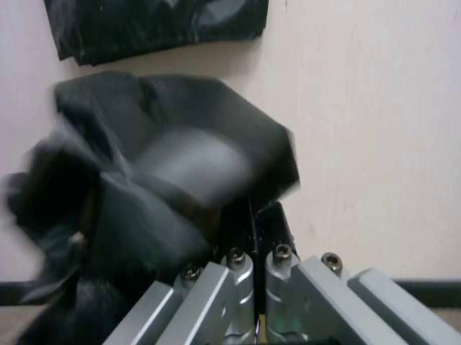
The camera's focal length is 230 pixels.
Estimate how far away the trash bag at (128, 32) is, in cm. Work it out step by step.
Actual size ≈ 30.3 cm
Edge pixels: (52, 32), (261, 32)
Size in pixels = 261 − 52 = 209 px
Distance = focal length × actual size ÷ size in pixels = 230 × 30.3 ÷ 209 = 33.3 cm
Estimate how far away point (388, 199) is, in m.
0.451
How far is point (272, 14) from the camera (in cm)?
35.1
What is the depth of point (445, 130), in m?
0.397
